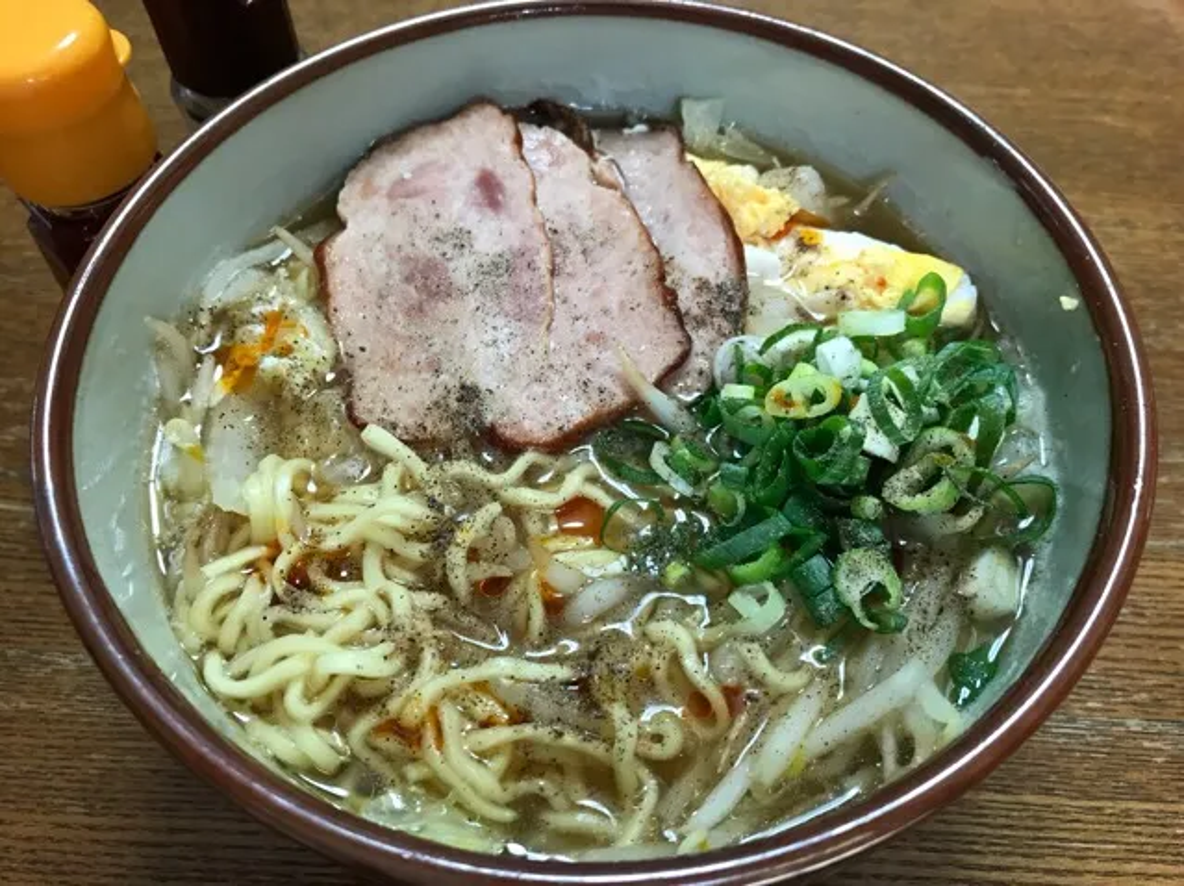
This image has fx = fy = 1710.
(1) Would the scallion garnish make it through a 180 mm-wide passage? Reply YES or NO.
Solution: YES.
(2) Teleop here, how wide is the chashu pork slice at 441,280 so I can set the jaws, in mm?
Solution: 45 mm.
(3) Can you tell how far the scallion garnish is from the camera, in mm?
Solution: 304 mm.
